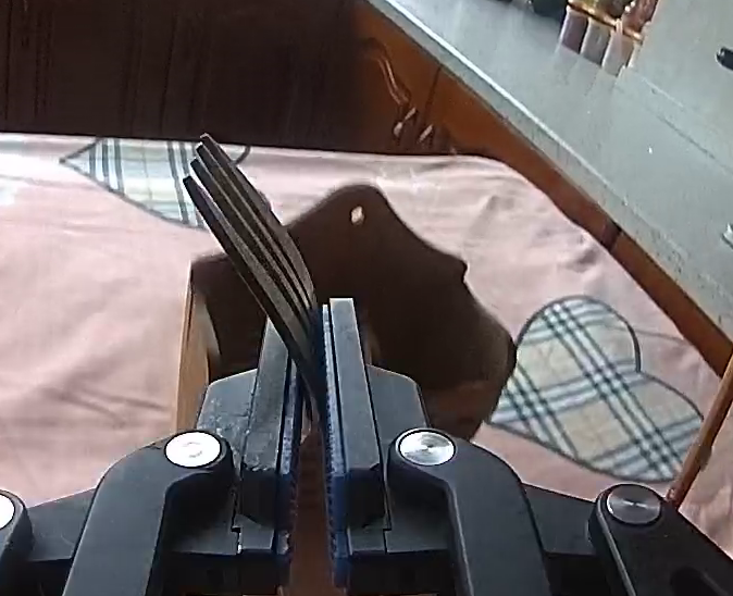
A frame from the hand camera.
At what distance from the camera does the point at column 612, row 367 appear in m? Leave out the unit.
0.540
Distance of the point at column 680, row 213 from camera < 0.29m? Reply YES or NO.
NO
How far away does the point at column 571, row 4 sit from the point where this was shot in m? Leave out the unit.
1.208
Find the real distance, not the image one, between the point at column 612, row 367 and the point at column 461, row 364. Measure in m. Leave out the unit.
0.253
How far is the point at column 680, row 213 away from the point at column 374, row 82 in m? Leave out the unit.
0.728
